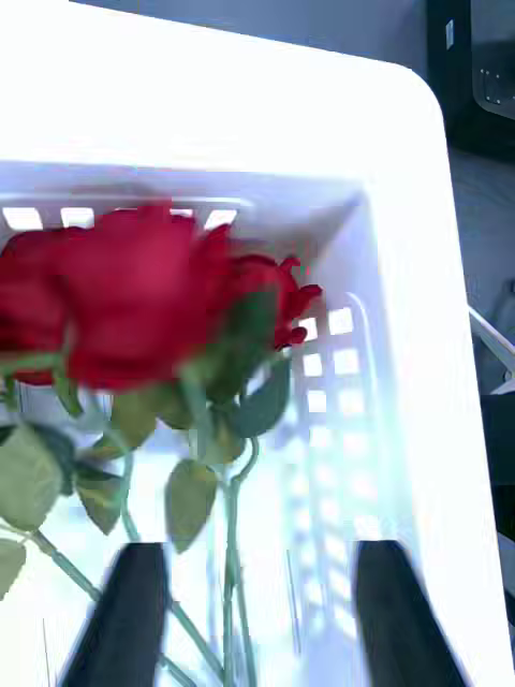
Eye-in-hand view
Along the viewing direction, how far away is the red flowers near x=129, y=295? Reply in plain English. From the lens, the red flowers near x=129, y=295 is about 15.3 cm away.
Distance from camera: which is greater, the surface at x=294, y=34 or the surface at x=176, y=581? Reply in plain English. Of the surface at x=294, y=34 and the surface at x=176, y=581, the one sitting further away is the surface at x=294, y=34.
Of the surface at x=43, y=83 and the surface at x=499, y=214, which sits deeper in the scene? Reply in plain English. Of the surface at x=43, y=83 and the surface at x=499, y=214, the camera is farther from the surface at x=499, y=214.
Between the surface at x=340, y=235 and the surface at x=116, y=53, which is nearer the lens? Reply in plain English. Comparing the surface at x=116, y=53 with the surface at x=340, y=235, the nearer to the camera is the surface at x=340, y=235.
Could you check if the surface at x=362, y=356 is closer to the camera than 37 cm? Yes
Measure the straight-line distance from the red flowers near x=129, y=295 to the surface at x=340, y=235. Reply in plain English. The vector from the red flowers near x=129, y=295 to the surface at x=340, y=235 has a length of 13.9 cm.
